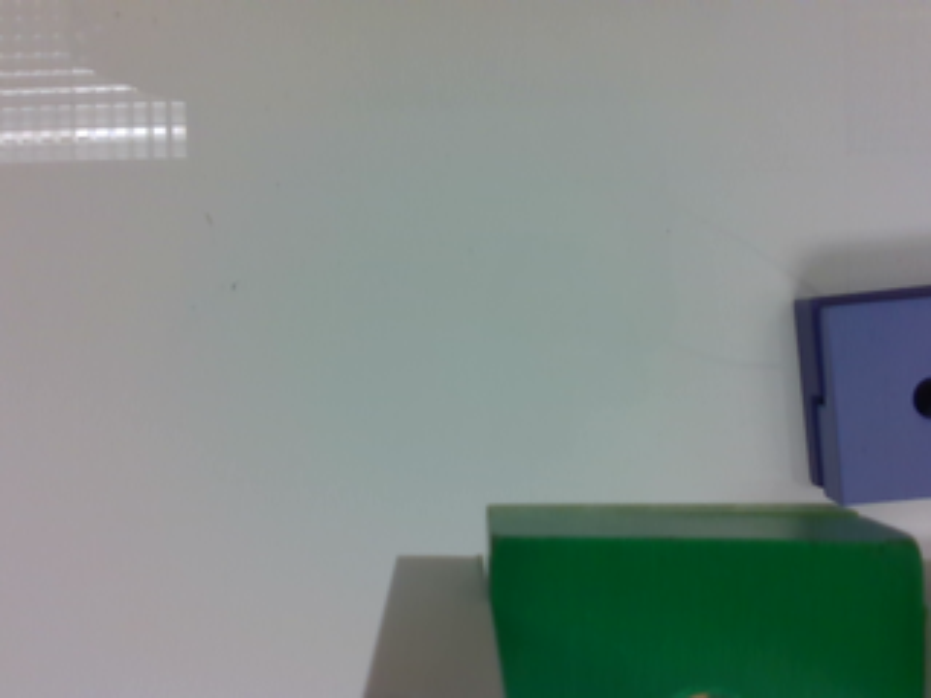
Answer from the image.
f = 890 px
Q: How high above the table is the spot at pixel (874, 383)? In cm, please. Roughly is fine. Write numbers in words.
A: three centimetres
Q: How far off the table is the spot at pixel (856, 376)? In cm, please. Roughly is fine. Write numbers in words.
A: three centimetres
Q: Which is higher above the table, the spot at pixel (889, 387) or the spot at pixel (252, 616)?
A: the spot at pixel (889, 387)
